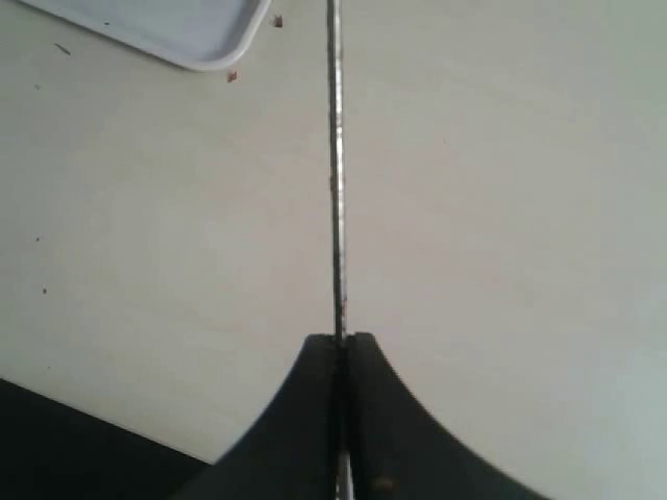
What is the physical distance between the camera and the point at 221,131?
1.141 ft

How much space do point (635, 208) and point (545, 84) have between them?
10.0 centimetres

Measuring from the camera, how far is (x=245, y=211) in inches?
13.32

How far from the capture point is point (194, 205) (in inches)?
13.37

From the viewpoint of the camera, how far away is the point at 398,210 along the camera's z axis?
13.23 inches

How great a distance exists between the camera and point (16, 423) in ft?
1.04

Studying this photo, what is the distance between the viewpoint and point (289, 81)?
353mm

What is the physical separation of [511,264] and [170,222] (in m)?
0.22

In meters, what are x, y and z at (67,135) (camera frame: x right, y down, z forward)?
(-0.179, -0.064, 0.350)

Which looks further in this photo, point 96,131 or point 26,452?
point 96,131

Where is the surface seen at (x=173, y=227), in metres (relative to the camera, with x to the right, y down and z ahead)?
(-0.104, -0.002, 0.338)

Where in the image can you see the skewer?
(334, 188)

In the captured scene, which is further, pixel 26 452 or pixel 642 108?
pixel 642 108

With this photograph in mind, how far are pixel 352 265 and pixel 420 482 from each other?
0.878 ft

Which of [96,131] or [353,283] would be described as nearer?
[353,283]

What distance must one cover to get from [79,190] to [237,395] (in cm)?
17.0

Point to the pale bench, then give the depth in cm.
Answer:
[500,208], 33.5 cm

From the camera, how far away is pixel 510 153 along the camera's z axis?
341 mm

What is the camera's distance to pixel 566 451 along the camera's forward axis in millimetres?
310
